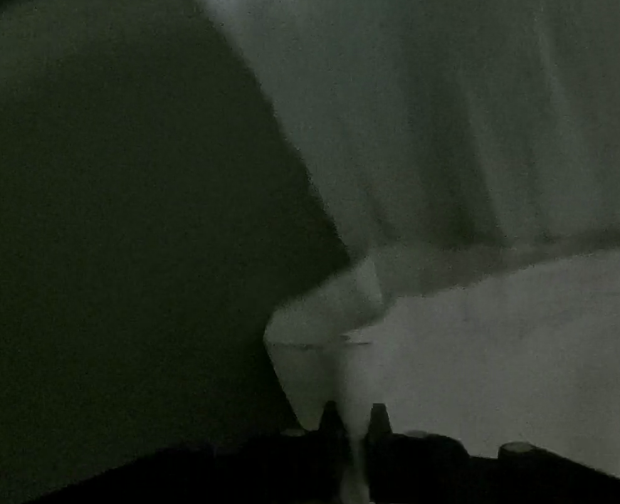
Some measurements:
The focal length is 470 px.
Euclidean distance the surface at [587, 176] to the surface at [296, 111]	15.6cm
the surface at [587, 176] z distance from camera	18.5cm
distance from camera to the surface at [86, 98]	17.6cm
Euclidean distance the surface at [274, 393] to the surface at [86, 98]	15.3cm
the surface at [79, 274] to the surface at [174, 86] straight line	11.1cm
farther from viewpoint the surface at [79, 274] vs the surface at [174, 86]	The surface at [174, 86]
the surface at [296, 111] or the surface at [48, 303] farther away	The surface at [296, 111]
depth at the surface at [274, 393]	19.6cm
